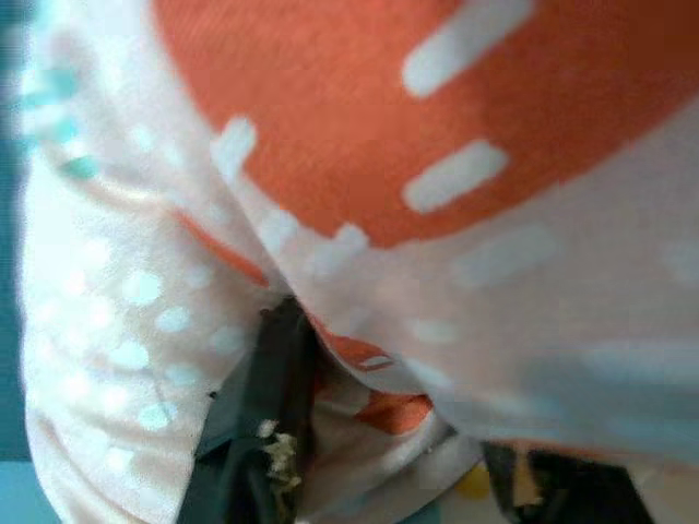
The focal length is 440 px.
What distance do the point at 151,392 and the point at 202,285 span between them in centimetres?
2.8

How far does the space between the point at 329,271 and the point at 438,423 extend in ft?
0.168

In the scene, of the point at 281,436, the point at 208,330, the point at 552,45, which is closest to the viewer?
the point at 552,45

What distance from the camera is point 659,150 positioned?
0.053m

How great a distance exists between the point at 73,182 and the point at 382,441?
8.3 centimetres

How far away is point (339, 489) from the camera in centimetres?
9.5

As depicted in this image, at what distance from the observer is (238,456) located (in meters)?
0.066

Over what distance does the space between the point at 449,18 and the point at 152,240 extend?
0.064 metres

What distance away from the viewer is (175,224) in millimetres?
84

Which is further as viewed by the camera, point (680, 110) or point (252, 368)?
point (252, 368)

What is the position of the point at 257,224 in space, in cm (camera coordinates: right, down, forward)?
(-1.4, -0.5, 6.4)

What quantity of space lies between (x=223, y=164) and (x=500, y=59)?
38mm

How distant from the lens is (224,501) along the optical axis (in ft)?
0.209

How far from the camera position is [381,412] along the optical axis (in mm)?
97

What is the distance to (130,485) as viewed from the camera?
0.104 metres

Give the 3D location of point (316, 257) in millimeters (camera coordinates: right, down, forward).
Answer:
(-5, 0, 63)

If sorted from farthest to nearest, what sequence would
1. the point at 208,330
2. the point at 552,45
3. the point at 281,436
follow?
the point at 208,330
the point at 281,436
the point at 552,45

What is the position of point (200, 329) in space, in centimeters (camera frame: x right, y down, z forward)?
(-3.0, 1.5, 8.9)

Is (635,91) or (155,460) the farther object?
(155,460)

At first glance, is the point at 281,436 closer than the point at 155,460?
Yes

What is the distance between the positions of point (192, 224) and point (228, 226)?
10 millimetres

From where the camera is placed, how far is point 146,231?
8.4 cm

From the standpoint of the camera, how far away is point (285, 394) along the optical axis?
7.3cm
